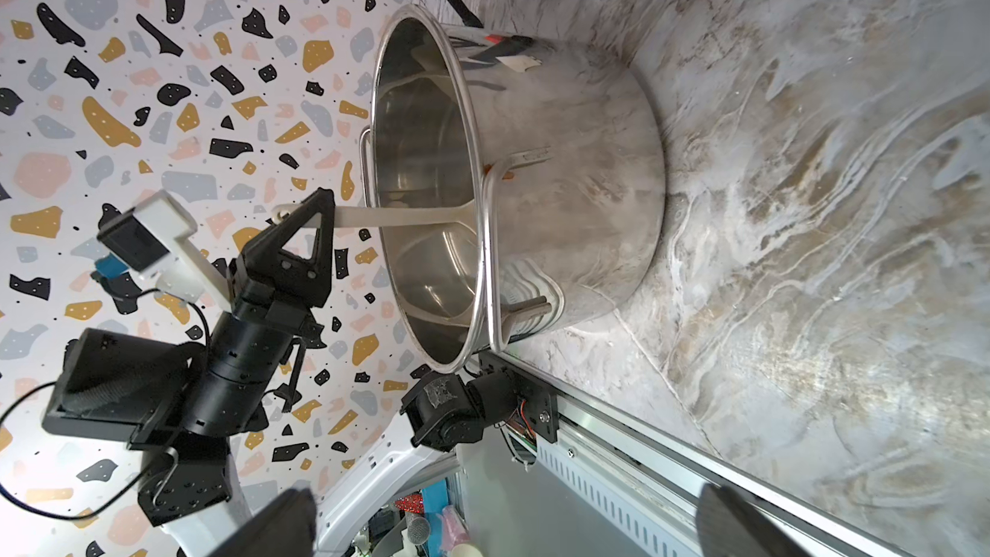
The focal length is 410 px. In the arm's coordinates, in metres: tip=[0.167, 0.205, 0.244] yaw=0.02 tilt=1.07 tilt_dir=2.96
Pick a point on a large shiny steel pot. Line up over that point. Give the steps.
Large shiny steel pot: at (512, 123)
Going straight down, the gripper lands at: (914, 319)
Gap right in the picture: about -0.158 m
Gap up in the picture: about 0.088 m
Picture right, in the arm's axes = (cos(yaw), sin(yaw)) = (cos(0.02), sin(0.02)) = (1.000, 0.020)
Picture up, in the arm's axes = (-sin(yaw), cos(yaw)) = (-0.020, 1.000)
Move = gap right * picture right + gap up * picture up = -0.158 * (1.000, 0.020) + 0.088 * (-0.020, 1.000) = (-0.160, 0.085) m
New position = tip + move = (0.167, 0.205) + (-0.160, 0.085) = (0.007, 0.290) m
Length of the move = sqrt((-0.160)^2 + 0.085^2) = 0.181 m
Lined up before the move (within 0.02 m)? 0.181 >= 0.02, so no
